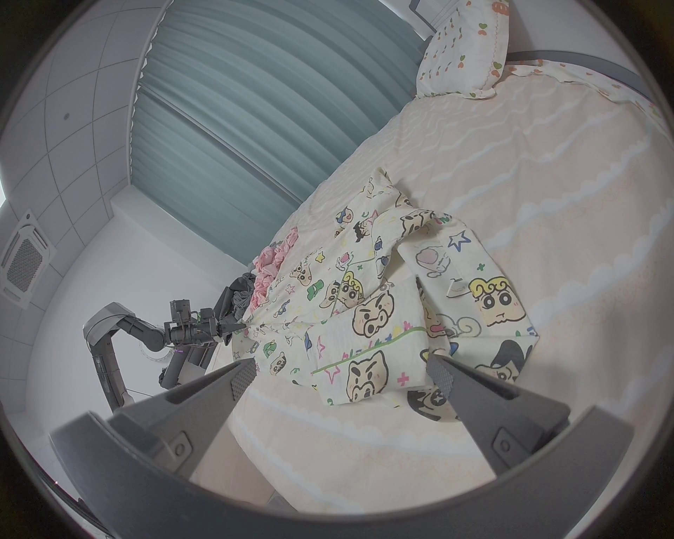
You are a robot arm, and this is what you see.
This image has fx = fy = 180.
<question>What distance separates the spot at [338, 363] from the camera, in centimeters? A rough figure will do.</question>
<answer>Roughly 17 centimeters.</answer>
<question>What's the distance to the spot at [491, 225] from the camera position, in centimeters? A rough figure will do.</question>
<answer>Looks like 14 centimeters.</answer>
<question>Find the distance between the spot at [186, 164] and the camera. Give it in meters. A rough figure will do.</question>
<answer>The spot at [186, 164] sits about 1.43 meters away.</answer>
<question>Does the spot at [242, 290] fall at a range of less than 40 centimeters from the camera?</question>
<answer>no</answer>
